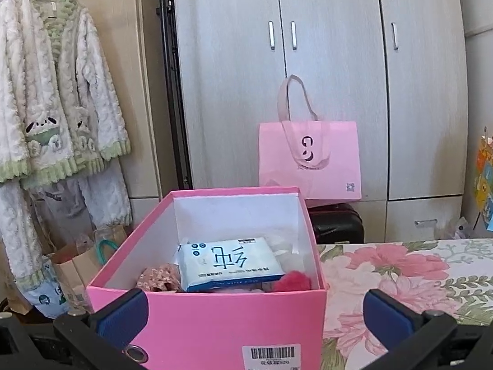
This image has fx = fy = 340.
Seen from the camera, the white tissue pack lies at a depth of 39.5 centimeters.
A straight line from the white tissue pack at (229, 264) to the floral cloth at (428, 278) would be 28.5 centimeters long.
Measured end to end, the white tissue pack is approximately 11.7 centimeters.
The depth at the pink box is 26.6 centimeters.
